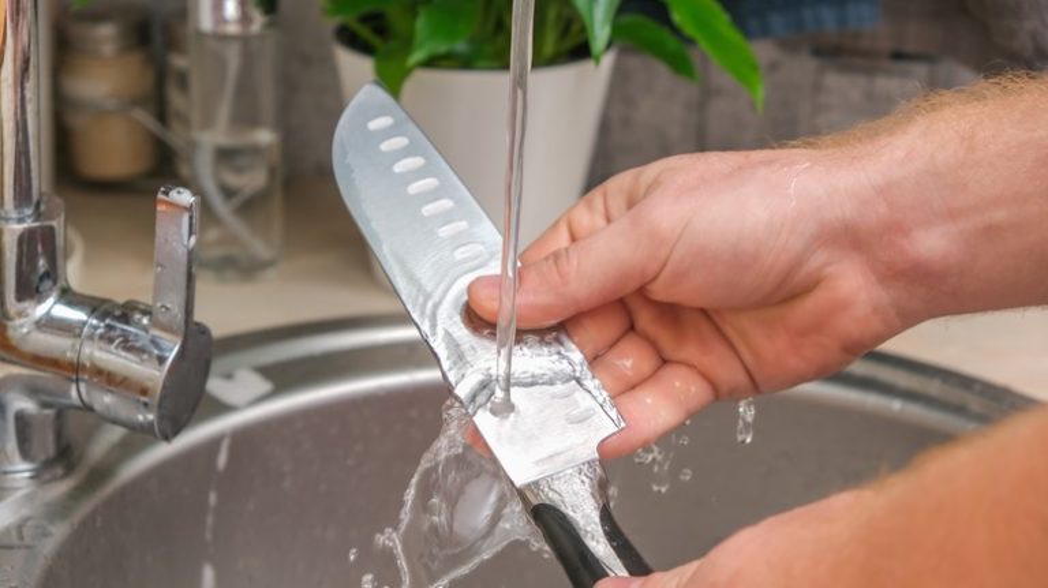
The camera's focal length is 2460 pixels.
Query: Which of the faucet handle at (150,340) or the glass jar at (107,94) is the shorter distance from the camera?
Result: I'd say the faucet handle.
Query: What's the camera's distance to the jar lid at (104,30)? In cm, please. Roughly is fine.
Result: 154 centimeters from the camera.
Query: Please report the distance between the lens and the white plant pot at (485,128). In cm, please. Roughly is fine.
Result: About 143 centimeters.
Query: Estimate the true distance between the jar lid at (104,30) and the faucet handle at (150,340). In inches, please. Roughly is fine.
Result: 16 inches
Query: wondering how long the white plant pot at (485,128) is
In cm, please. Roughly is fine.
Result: Around 16 centimeters, longest side.
